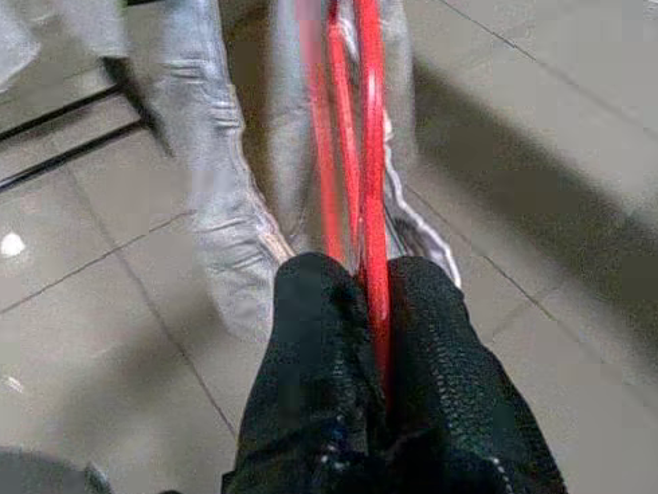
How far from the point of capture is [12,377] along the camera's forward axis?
2.886 feet

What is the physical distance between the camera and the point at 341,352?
67 millimetres

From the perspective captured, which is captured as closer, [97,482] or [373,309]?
[373,309]

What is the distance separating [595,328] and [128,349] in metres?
0.81

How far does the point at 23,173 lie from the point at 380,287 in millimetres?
1254

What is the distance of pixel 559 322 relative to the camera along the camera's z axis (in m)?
0.93

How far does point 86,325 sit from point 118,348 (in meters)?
0.08

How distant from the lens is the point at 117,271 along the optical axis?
3.236 ft

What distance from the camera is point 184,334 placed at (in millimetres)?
917

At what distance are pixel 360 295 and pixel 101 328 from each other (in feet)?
3.11

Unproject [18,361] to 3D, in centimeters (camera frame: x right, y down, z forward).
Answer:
(-52.9, 19.5, 89.3)

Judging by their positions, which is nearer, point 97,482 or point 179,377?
point 97,482

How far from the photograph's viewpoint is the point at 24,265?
1001 mm

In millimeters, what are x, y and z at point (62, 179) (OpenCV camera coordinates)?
(-573, -145, 1120)

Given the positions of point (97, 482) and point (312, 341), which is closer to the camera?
point (312, 341)

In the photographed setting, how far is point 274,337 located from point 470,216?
1009mm

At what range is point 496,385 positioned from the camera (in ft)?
0.21

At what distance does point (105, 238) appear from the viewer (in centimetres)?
103.0

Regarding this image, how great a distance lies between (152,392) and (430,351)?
34.76 inches

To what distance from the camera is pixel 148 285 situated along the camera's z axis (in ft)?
3.18

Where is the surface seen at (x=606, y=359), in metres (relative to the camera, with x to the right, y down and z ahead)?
(0.467, 0.189, 0.907)

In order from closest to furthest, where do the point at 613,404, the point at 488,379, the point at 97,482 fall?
the point at 488,379 < the point at 97,482 < the point at 613,404

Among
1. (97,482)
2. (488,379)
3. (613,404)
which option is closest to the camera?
(488,379)
